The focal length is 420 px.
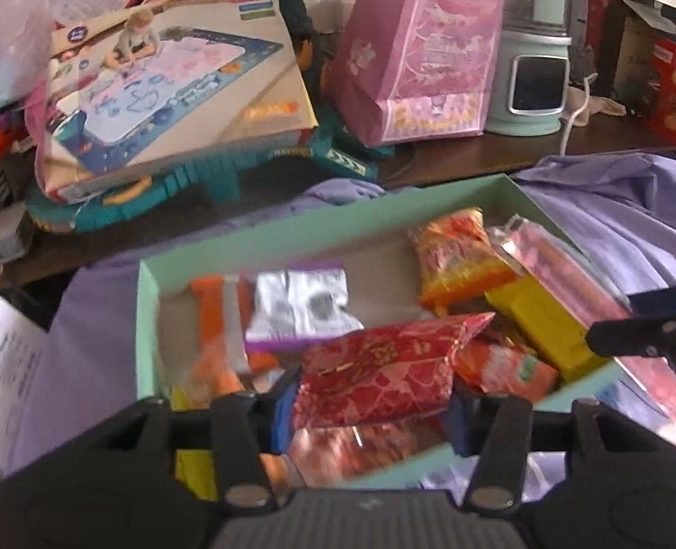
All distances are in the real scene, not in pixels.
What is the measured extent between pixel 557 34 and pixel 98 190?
667 millimetres

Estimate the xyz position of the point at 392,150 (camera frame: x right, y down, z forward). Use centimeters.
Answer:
(7.2, -17.0, 55.0)

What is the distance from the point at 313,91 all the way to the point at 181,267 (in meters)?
0.349

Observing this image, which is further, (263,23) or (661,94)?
(661,94)

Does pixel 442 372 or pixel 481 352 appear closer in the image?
pixel 442 372

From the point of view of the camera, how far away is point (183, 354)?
0.346 m

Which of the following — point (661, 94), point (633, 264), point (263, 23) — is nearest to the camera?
point (633, 264)

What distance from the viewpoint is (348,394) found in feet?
0.431

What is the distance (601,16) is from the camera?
0.646 m

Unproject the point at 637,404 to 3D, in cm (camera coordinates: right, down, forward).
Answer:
(25.7, 11.3, 28.0)

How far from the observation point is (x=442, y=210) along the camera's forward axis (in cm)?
42.5

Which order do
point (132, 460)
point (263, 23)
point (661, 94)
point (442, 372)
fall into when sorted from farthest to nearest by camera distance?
point (661, 94), point (263, 23), point (442, 372), point (132, 460)

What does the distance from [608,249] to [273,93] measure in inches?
16.65

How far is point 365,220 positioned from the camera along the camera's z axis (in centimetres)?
40.6

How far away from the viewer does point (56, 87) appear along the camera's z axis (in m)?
0.381

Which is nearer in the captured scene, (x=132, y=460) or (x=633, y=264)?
(x=132, y=460)

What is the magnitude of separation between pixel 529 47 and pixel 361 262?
1.384ft

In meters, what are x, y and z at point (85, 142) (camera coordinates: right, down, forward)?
(-0.283, -0.146, 0.386)

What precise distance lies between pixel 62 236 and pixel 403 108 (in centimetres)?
47.9

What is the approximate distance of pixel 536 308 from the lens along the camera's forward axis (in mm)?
333

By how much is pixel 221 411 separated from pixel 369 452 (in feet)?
0.665

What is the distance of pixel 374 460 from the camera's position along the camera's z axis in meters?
0.263

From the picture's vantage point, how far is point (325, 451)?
0.266 meters
